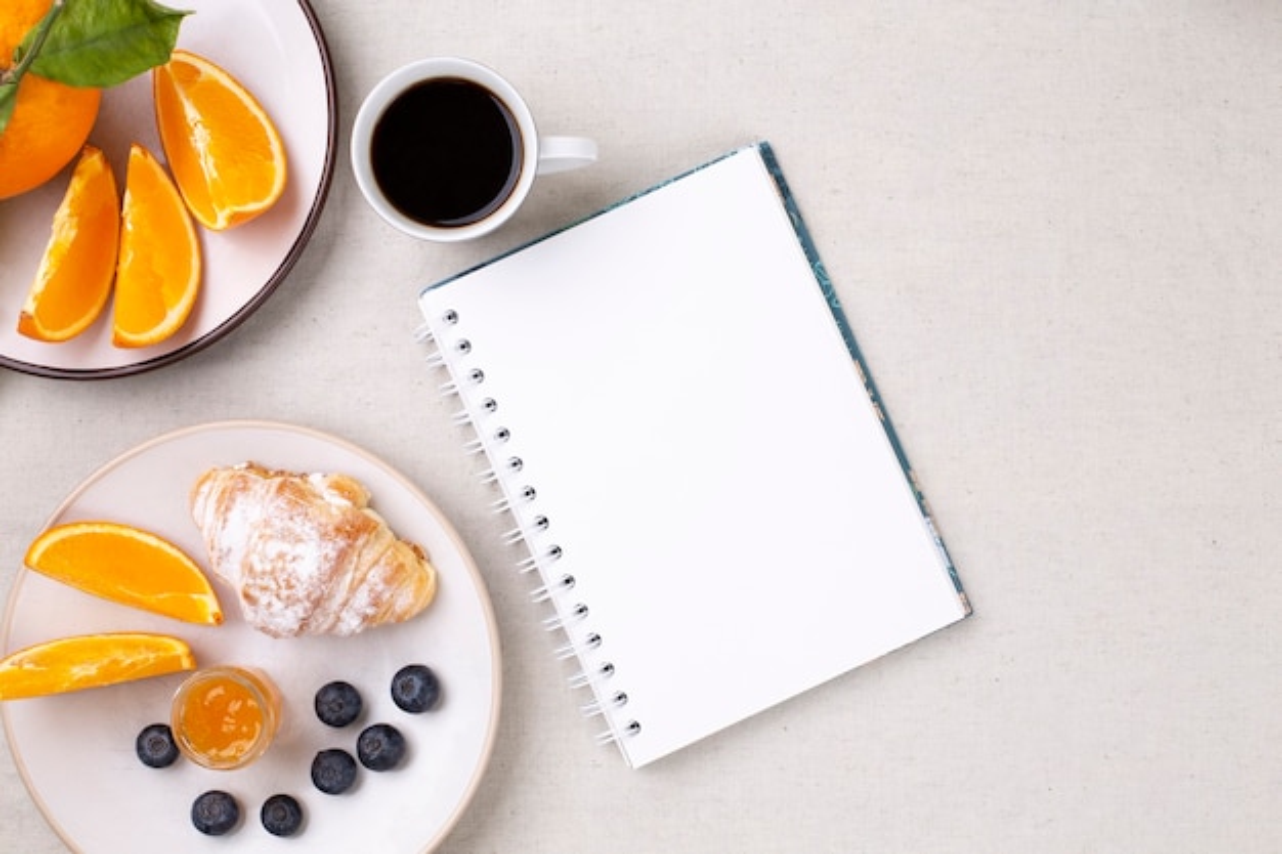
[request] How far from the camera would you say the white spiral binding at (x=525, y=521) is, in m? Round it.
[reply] Approx. 0.76 m
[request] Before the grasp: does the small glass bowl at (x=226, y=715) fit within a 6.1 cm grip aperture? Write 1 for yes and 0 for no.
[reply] 1
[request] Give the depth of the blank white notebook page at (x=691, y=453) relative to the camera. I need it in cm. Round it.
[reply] Approx. 76 cm
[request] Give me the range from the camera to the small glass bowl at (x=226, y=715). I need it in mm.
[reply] Approx. 729 mm
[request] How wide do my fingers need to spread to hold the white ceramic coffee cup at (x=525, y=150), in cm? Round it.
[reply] Approx. 7 cm
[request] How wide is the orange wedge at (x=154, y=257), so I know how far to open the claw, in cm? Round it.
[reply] Approx. 3 cm
